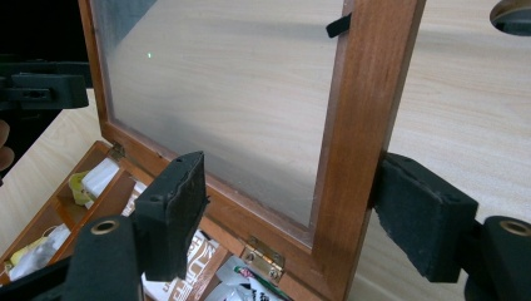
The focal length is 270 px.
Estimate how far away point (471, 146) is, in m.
0.171
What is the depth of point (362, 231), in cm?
9.0
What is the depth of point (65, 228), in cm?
22.9
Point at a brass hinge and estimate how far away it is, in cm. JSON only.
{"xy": [264, 260], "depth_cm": 13.8}
